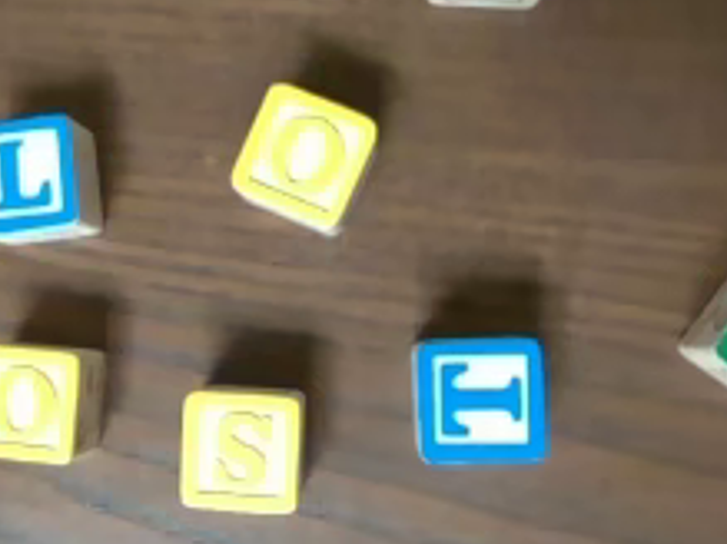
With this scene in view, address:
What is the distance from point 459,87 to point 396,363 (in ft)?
0.257

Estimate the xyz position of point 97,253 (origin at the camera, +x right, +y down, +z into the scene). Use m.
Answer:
(-0.078, -0.005, 0.308)

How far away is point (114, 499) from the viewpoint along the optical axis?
30.4cm

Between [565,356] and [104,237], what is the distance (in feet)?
0.437

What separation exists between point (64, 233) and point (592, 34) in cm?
15.4

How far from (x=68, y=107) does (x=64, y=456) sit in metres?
0.104

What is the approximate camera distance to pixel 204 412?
276mm

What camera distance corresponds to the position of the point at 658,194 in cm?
31.0

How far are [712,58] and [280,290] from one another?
130mm

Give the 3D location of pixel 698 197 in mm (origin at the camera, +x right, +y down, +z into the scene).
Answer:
(87, -19, 310)

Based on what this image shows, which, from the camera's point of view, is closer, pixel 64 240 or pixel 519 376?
pixel 519 376

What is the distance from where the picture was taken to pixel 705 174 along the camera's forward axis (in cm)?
31.0

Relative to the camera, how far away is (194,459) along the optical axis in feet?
0.902

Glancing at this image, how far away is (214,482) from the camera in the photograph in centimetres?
27.5

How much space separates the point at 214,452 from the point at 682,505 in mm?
126

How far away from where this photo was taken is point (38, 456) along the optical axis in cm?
27.5

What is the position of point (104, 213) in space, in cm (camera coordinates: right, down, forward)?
(-7.6, -1.7, 30.8)

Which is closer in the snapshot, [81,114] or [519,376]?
[519,376]

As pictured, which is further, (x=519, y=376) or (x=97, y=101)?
(x=97, y=101)

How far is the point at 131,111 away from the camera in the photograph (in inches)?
12.23

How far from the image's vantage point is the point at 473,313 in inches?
12.11
